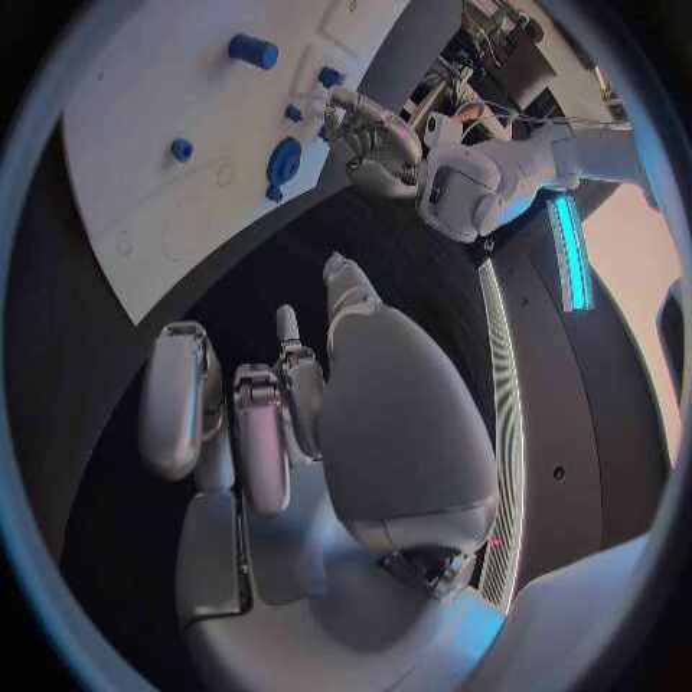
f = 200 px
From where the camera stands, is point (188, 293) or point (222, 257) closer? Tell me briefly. Point (188, 293) is nearer.
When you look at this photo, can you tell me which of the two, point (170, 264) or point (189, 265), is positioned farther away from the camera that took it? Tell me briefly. I think point (189, 265).
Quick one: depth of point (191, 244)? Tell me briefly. About 174 mm from the camera.
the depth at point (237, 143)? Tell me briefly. Maybe 141 mm.
